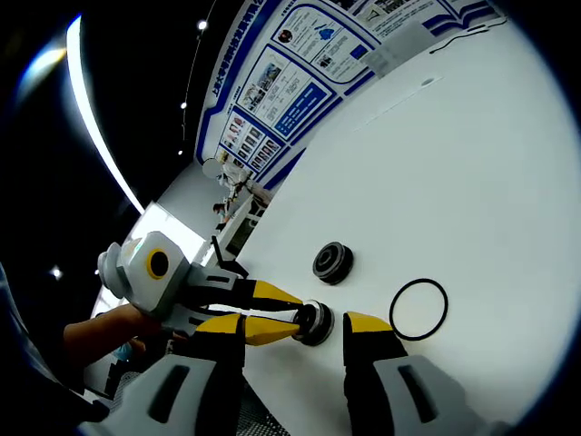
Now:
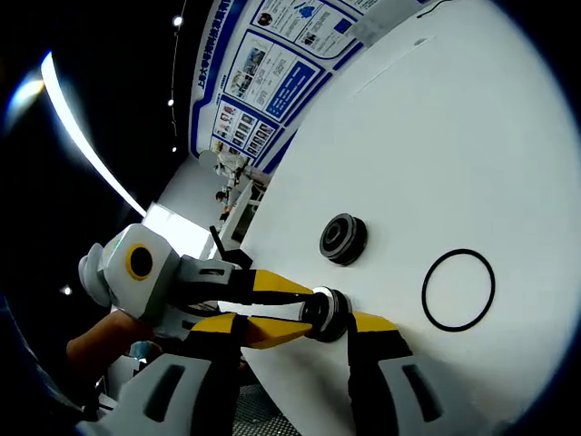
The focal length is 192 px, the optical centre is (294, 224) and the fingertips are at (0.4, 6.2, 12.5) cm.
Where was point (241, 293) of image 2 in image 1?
[241, 299]
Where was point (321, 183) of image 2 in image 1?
[319, 211]
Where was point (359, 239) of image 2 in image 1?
[345, 264]
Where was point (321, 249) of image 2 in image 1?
[314, 269]
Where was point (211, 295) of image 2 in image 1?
[216, 299]
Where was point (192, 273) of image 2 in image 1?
[200, 279]
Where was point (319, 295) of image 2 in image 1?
[308, 306]
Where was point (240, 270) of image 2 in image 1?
[242, 279]
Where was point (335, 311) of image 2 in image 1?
[320, 320]
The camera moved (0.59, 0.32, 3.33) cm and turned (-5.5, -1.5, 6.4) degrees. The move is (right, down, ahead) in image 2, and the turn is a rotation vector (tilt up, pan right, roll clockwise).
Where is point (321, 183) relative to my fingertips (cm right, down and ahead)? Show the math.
Match in image 1: (319, 211)
Lens distortion: small
Without the rotation = (319, 211) rotated by (5.5, 1.5, -6.4) degrees = (322, 189)
Shift in y = 189 - 183 = 6 px, too small to triangulate
Estimated depth ≈ 28.9 cm
Right of the camera ≈ 4.2 cm
Down from the camera ≈ -6.3 cm
Offset = (right, down, depth) - fingertips = (4.2, -6.3, 28.9) - (0.4, 6.2, 12.5) = (3.8, -12.5, 16.4) cm
Is that point where the fingertips would close? no
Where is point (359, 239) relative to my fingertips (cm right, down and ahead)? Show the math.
Match in image 1: (345, 264)
Lens distortion: small
Without the rotation = (345, 264) rotated by (5.5, 1.5, -6.4) degrees = (353, 239)
Shift in x = 353 - 359 = -6 px, too small to triangulate
Estimated depth ≈ 14.4 cm
Right of the camera ≈ 5.1 cm
Down from the camera ≈ 1.1 cm
Offset = (right, down, depth) - fingertips = (5.1, 1.1, 14.4) - (0.4, 6.2, 12.5) = (4.7, -5.1, 1.9) cm
Is that point where the fingertips would close? no
